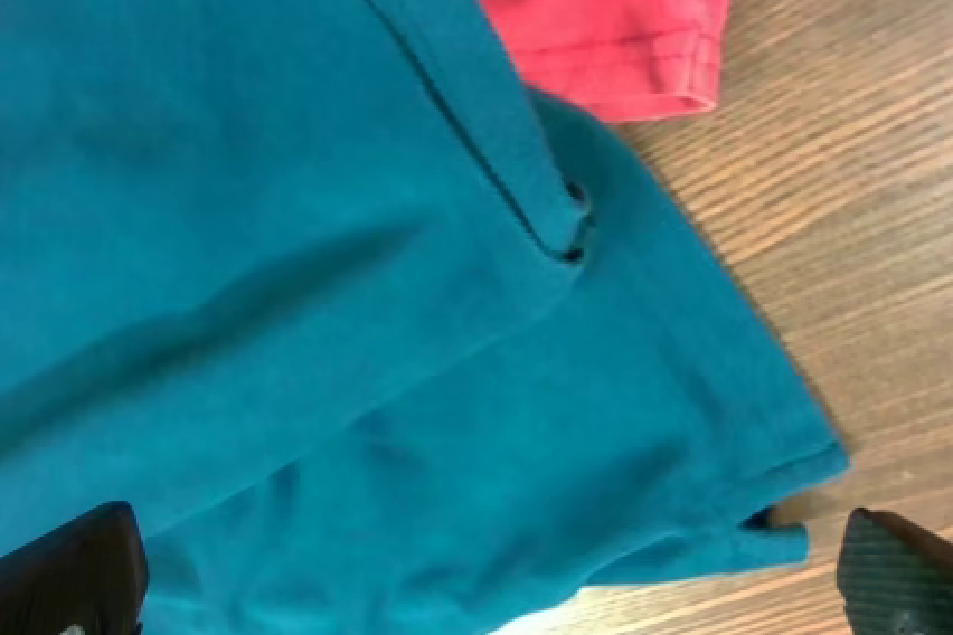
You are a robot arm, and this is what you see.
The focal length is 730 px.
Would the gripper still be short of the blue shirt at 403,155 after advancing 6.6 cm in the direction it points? yes
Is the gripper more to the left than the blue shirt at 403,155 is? no
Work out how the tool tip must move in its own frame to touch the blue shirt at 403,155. 2.7 cm left, then 2.1 cm up, then 11.1 cm forward
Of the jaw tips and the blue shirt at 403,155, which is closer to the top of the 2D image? the blue shirt at 403,155
